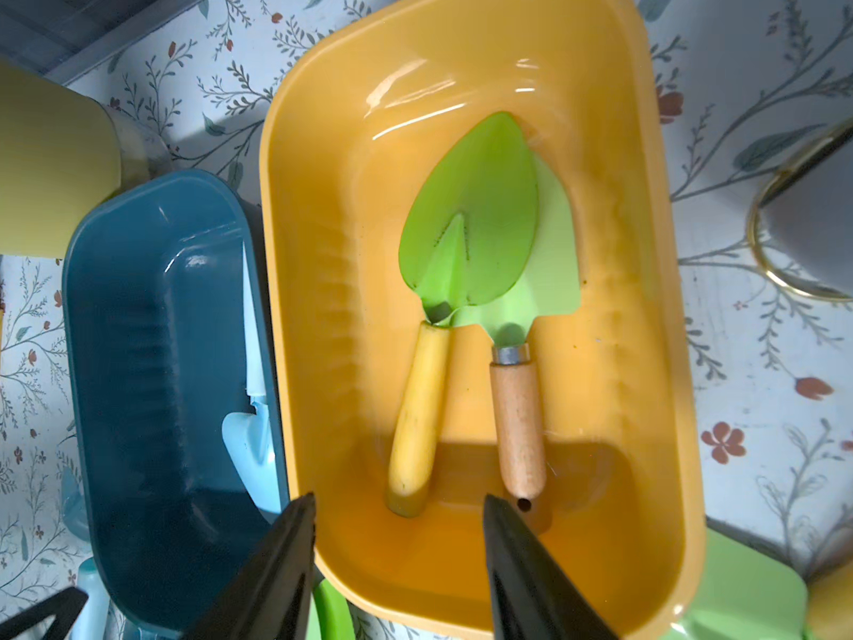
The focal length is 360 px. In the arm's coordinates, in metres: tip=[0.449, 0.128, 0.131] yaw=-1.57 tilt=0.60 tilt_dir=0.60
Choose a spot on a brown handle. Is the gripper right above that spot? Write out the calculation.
Brown handle: at (515, 378)
Where the gripper would land: (478, 414)
Error right in the picture ~ 0.022 m
Error up in the picture ~ 0.024 m
Picture right, in the arm's axes = (cos(yaw), sin(yaw)) = (cos(-1.57), sin(-1.57)) = (0.001, -1.000)
Picture up, in the arm's axes = (-sin(yaw), cos(yaw)) = (1.000, 0.001)
Move = error right * picture right + error up * picture up = 0.022 * (0.001, -1.000) + 0.024 * (1.000, 0.001) = (0.024, -0.022) m
Goal = tip + move = (0.449, 0.128) + (0.024, -0.022) = (0.473, 0.106) m
Length of the move = sqrt(0.024**2 + (-0.022)**2) = 0.033 m
Lined up (within 0.02 m)? 0.033 >= 0.02, so no
